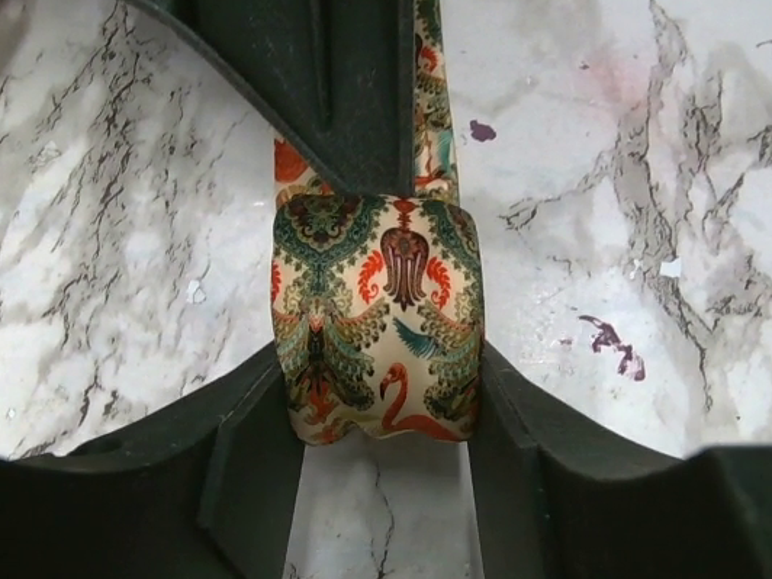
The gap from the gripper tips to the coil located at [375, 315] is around 3.8 centimeters.
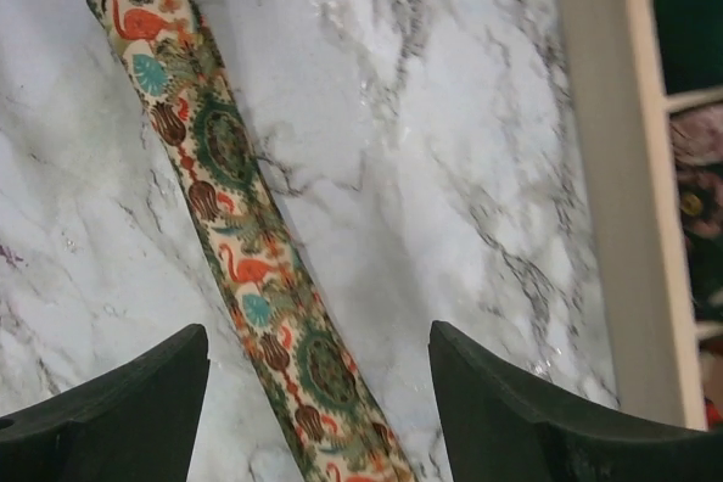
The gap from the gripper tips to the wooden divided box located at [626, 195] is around 12.4 centimeters.
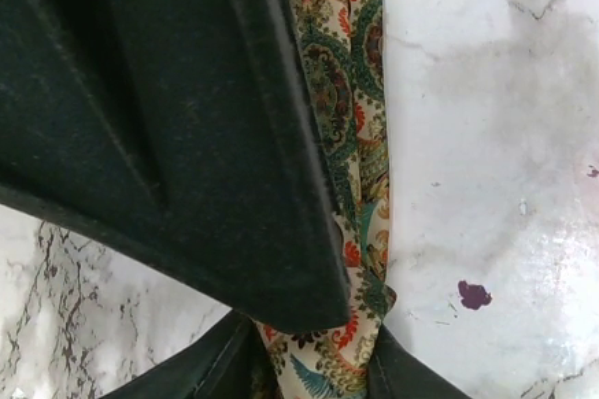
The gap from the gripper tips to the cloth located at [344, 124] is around 5.7 centimeters.
